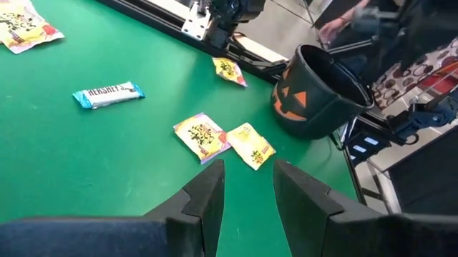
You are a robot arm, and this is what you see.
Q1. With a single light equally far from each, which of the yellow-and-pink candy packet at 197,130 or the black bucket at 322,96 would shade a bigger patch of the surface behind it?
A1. the black bucket

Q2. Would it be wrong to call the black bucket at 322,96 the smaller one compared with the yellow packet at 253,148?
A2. yes

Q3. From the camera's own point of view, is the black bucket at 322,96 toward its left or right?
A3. right

